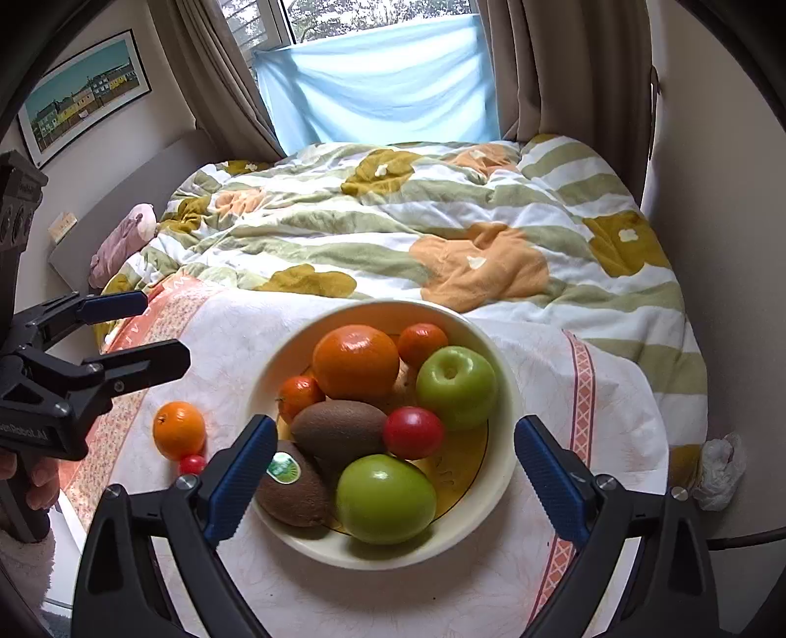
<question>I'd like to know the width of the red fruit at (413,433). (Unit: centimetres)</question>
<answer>3.4</answer>
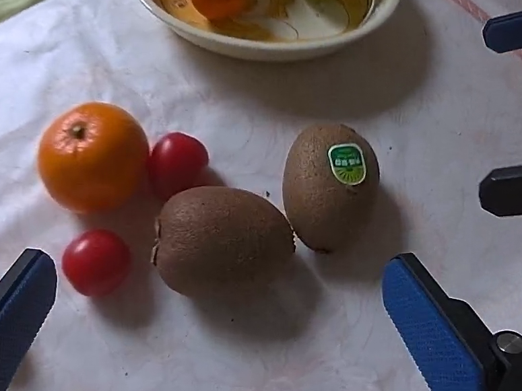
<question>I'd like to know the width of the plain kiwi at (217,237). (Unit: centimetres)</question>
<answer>6.0</answer>
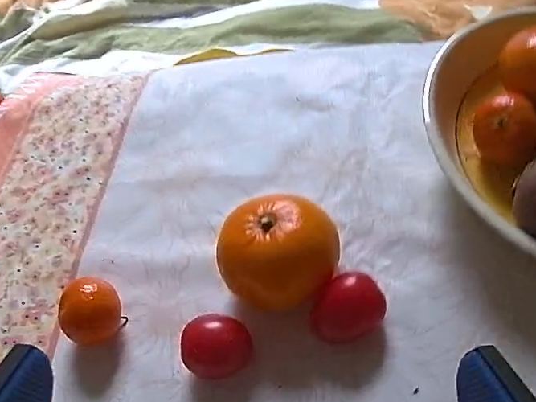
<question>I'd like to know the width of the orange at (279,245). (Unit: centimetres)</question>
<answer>5.6</answer>
